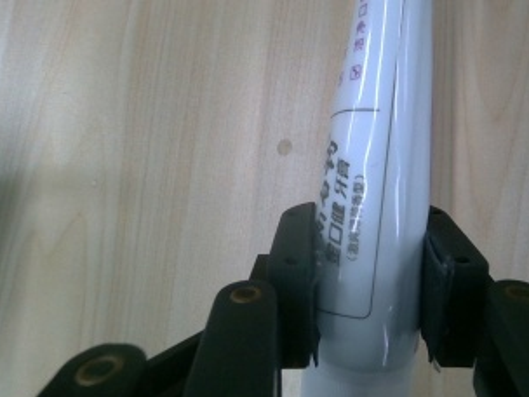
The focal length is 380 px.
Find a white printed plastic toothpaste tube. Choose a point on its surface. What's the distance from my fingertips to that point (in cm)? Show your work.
Where the fingertips would meet: pixel (358, 230), depth ≈ 11.2 cm
White printed plastic toothpaste tube: pixel (373, 199), depth ≈ 8.7 cm
Forward = object depth − fingertip depth = 8.7 − 11.2 = -2.5 cm
Right of the fingertips ≈ 0.1 cm
Down from the fingertips ≈ -0.9 cm
Distance = √(forward² + right² + down²) = √((-2.5)² + 0.1² + (-0.9)²) = 2.7 cm
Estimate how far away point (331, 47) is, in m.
0.154
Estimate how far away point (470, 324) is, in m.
0.076
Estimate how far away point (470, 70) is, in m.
0.146
